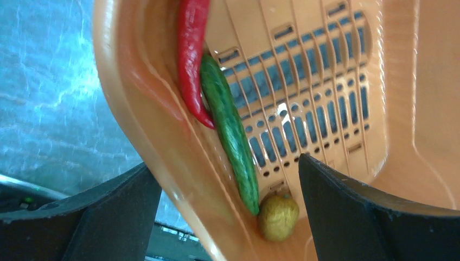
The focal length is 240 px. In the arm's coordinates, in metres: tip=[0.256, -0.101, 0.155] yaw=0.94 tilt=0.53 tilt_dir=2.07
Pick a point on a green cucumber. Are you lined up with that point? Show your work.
Green cucumber: pixel (215, 84)
Spot straight below the gripper: (206, 108)
Error right in the image ≈ 0.009 m
Error up in the image ≈ 0.026 m
Image right, in the arm's axes = (cos(yaw), sin(yaw)) = (cos(0.94), sin(0.94)) = (0.590, 0.808)
Image up, in the arm's axes = (-sin(yaw), cos(yaw)) = (-0.808, 0.590)
Move = error right × image right + error up × image up = 0.009 × (0.590, 0.808) + 0.026 × (-0.808, 0.590) = (-0.016, 0.023) m
Target = tip + move = (0.256, -0.101) + (-0.016, 0.023) = (0.240, -0.078) m
Length of the move = √((-0.016)² + 0.023²) = 0.028 m
Lined up (within 0.02 m)? 0.028 ≥ 0.02, so no
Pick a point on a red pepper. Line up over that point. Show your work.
Red pepper: pixel (187, 40)
Spot straight below the gripper: (206, 108)
Error right in the image ≈ -0.015 m
Error up in the image ≈ 0.067 m
Image right, in the arm's axes = (cos(yaw), sin(yaw)) = (cos(0.94), sin(0.94)) = (0.590, 0.808)
Image up, in the arm's axes = (-sin(yaw), cos(yaw)) = (-0.808, 0.590)
Move = error right × image right + error up × image up = -0.015 × (0.590, 0.808) + 0.067 × (-0.808, 0.590) = (-0.063, 0.027) m
Target = tip + move = (0.256, -0.101) + (-0.063, 0.027) = (0.193, -0.074) m
Length of the move = √((-0.063)² + 0.027²) = 0.069 m
Lined up already (within 0.02 m)? 0.069 ≥ 0.02, so no
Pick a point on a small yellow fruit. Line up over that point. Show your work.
Small yellow fruit: pixel (278, 215)
Spot straight below the gripper: (206, 108)
Error right in the image ≈ 0.087 m
Error up in the image ≈ -0.151 m
Image right, in the arm's axes = (cos(yaw), sin(yaw)) = (cos(0.94), sin(0.94)) = (0.590, 0.808)
Image up, in the arm's axes = (-sin(yaw), cos(yaw)) = (-0.808, 0.590)
Move = error right × image right + error up × image up = 0.087 × (0.590, 0.808) + (-0.151) × (-0.808, 0.590) = (0.173, -0.019) m
Target = tip + move = (0.256, -0.101) + (0.173, -0.019) = (0.429, -0.120) m
Length of the move = √(0.173² + (-0.019)²) = 0.174 m
Lined up already (within 0.02 m)? 0.174 ≥ 0.02, so no
